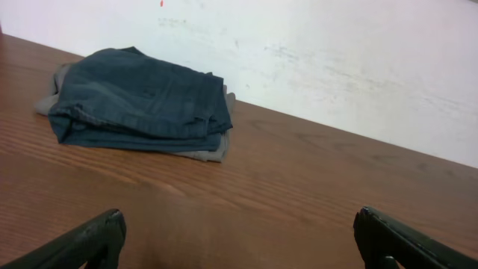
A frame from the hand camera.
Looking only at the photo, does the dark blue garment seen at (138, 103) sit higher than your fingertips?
Yes.

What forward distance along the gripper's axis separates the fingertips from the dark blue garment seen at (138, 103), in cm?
Approximately 29.2cm.

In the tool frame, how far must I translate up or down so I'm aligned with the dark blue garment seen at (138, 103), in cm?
The gripper should go 5.1cm down.

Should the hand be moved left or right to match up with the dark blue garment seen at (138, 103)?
Left for the dark blue garment seen at (138, 103).

